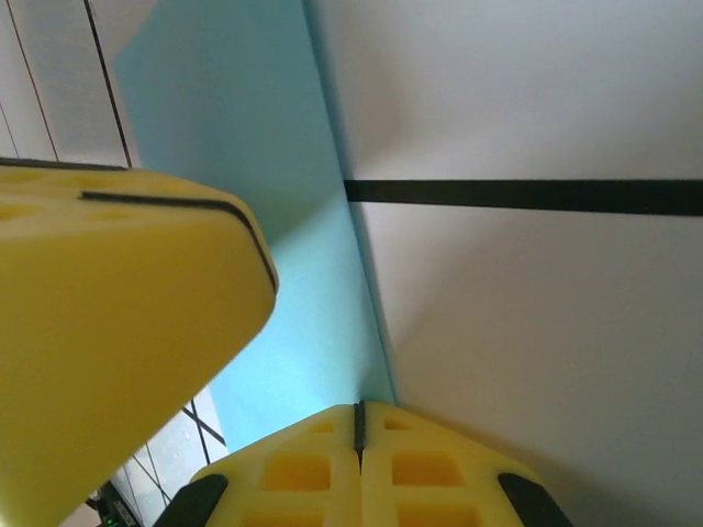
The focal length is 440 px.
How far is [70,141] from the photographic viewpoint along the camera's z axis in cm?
19.6

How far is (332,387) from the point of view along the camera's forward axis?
4.12 inches

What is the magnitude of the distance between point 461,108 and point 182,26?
79 mm

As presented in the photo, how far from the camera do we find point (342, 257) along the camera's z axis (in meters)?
0.089

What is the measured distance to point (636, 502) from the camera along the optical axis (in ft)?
0.199

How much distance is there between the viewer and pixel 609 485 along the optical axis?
63 mm

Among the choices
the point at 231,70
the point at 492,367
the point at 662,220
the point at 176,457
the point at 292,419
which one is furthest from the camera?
the point at 176,457

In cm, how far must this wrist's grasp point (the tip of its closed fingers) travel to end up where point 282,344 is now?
3.3

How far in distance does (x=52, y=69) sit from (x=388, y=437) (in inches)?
8.16

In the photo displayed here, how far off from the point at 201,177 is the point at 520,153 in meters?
0.090

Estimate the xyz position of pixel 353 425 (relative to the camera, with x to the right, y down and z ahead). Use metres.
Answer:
(0.000, 0.029, 0.079)

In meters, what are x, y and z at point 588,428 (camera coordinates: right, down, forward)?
(0.034, 0.023, 0.062)

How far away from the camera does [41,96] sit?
206 millimetres

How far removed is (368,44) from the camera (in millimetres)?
69

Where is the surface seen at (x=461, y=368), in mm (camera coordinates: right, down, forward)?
(19, 17, 76)

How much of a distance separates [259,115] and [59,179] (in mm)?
42

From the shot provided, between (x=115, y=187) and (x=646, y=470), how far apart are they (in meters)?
0.084

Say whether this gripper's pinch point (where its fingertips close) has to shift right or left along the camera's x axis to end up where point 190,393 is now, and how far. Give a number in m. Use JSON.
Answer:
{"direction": "left", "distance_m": 0.021}

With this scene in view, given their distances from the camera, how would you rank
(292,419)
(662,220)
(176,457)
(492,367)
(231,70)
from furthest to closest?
(176,457)
(292,419)
(231,70)
(492,367)
(662,220)

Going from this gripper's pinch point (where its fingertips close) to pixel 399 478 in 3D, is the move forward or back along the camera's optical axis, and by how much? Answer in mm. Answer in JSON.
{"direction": "back", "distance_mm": 22}

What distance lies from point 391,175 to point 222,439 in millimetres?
142

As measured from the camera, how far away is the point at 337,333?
3.83 inches

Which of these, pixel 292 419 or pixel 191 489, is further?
pixel 292 419

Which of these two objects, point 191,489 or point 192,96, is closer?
point 191,489

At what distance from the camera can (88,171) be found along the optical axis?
7.3cm

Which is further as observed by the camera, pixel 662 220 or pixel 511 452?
pixel 511 452

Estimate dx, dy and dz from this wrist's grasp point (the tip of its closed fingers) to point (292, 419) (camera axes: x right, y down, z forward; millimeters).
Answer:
(-19, 9, 31)
